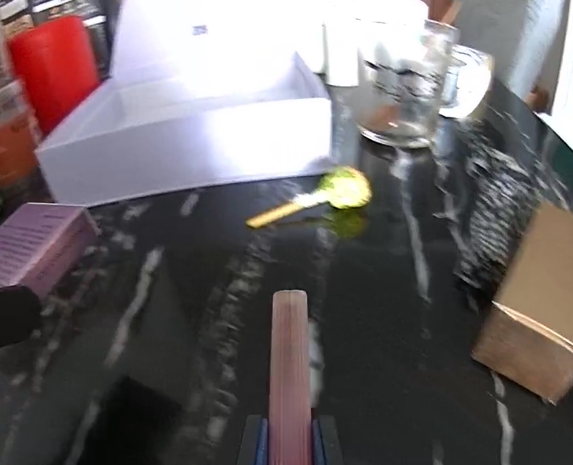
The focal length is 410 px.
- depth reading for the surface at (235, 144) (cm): 28.6
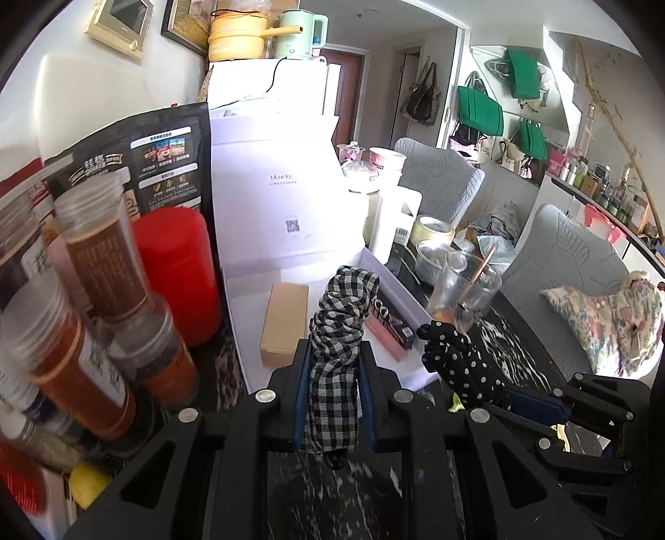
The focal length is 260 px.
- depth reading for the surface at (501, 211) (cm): 170.5
